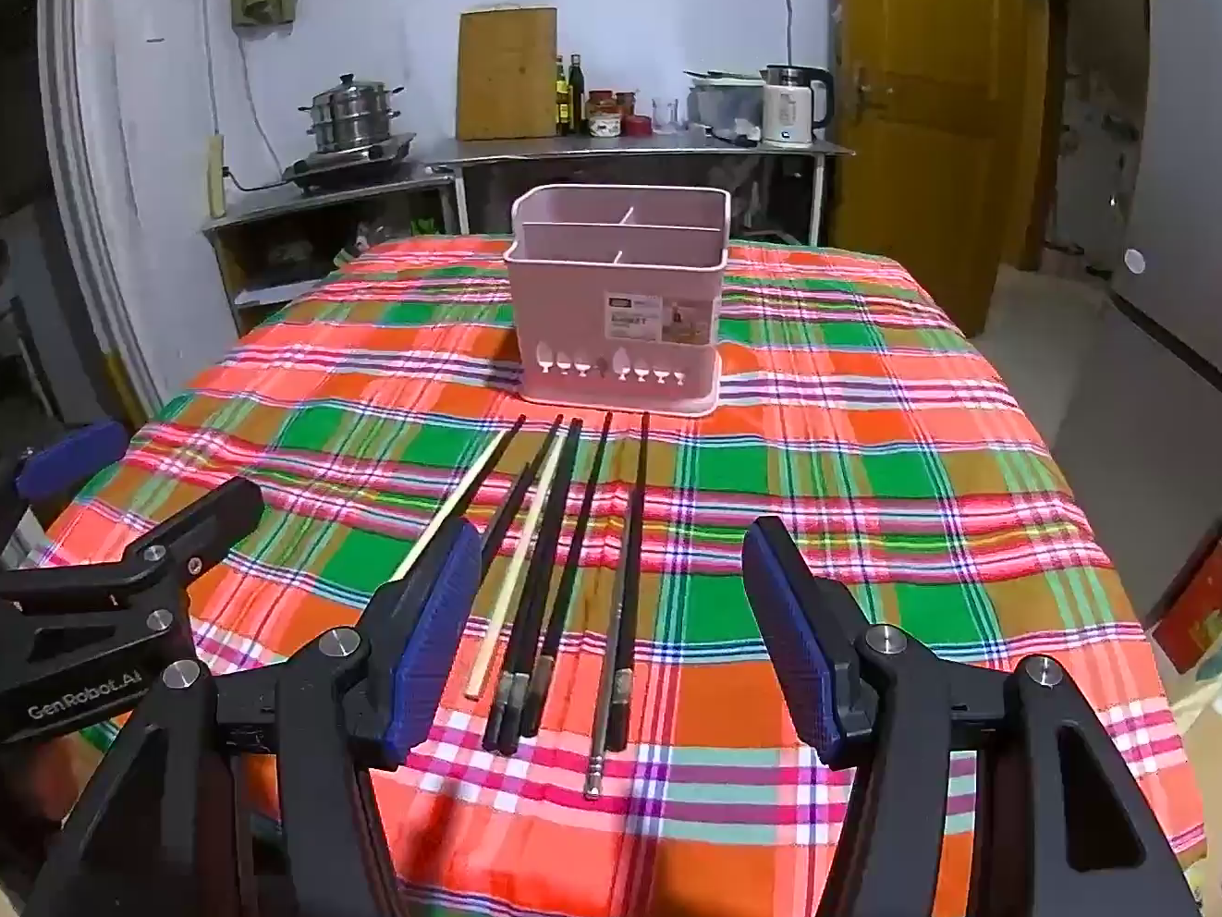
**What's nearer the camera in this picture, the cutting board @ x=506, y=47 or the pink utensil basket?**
The pink utensil basket

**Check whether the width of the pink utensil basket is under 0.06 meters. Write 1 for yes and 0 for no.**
0

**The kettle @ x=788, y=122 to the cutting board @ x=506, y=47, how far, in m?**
0.90 meters

